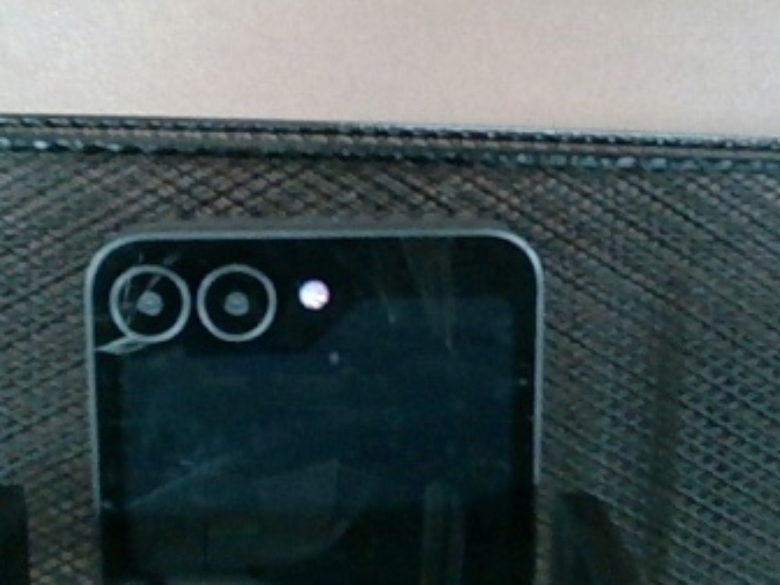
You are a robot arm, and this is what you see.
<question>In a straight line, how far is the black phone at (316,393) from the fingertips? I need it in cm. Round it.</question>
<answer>3 centimetres.</answer>
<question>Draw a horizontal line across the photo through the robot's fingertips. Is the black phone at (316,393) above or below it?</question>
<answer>Above.</answer>
